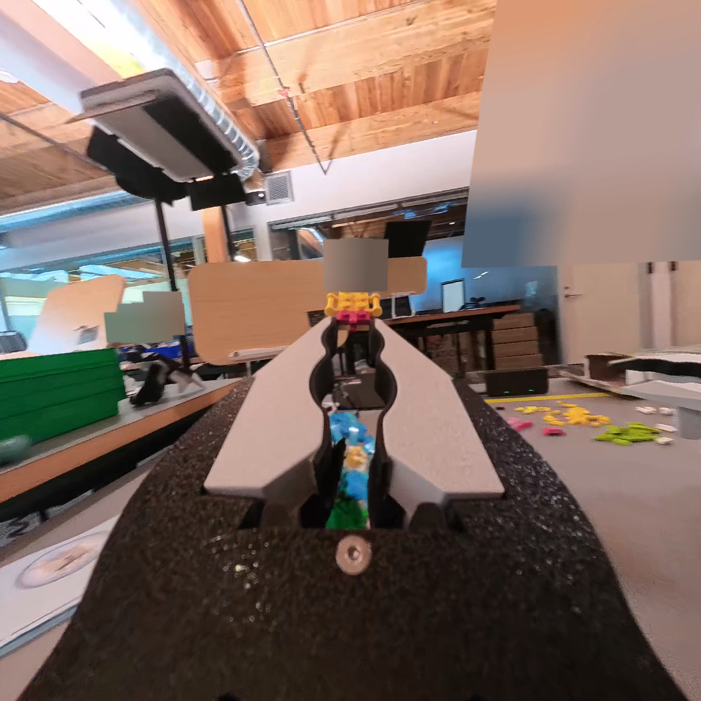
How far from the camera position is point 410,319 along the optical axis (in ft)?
6.06

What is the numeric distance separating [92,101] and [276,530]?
2.793 ft

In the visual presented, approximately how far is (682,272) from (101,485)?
216.88 inches

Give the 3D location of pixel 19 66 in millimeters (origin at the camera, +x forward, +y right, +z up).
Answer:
(1778, -2004, 1714)

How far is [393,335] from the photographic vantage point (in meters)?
0.12

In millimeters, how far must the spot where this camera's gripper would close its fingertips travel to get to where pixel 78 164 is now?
5661

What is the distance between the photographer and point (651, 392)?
27.5cm

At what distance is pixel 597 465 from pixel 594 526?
123 millimetres

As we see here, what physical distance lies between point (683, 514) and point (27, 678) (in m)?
0.52

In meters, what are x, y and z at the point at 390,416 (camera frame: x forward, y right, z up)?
(0.081, 0.011, -0.018)

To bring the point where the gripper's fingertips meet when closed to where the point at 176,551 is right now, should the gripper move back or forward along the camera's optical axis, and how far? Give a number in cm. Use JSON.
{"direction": "back", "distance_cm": 9.9}

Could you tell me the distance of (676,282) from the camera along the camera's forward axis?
357.5cm

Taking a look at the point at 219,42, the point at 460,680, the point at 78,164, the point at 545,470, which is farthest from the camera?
the point at 78,164

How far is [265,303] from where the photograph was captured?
2.230ft

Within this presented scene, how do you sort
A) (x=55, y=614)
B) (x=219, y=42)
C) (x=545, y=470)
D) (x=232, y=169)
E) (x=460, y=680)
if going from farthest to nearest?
1. (x=219, y=42)
2. (x=232, y=169)
3. (x=55, y=614)
4. (x=545, y=470)
5. (x=460, y=680)

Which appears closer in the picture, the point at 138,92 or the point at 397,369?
the point at 397,369

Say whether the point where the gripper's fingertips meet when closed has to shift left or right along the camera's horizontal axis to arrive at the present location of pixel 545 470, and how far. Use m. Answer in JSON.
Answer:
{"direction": "right", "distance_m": 0.045}

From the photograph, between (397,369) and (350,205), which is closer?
(397,369)

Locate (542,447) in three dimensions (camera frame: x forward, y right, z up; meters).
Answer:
(0.418, 0.272, -0.137)

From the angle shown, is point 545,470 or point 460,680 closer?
point 460,680

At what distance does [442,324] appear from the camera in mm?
2137

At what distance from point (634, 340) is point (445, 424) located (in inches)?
201.56

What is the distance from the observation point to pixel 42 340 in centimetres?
80.9

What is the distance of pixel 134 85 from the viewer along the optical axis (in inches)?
21.03

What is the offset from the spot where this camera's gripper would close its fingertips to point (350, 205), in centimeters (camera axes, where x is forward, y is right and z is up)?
(384.1, -0.3, 196.0)

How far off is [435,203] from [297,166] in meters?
1.91

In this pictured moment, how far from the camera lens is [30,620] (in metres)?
0.23
